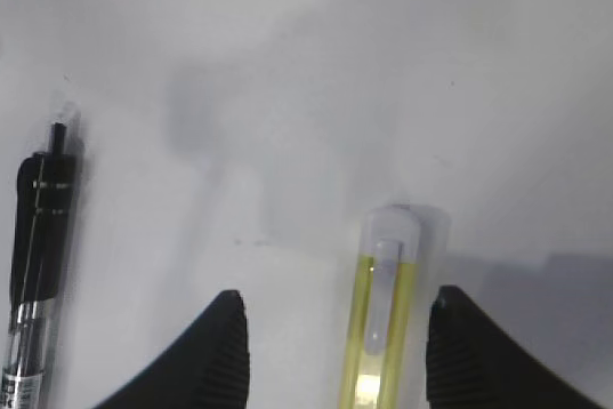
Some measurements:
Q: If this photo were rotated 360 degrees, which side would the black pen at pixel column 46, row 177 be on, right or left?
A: left
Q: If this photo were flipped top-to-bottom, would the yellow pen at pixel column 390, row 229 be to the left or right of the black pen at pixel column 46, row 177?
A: right
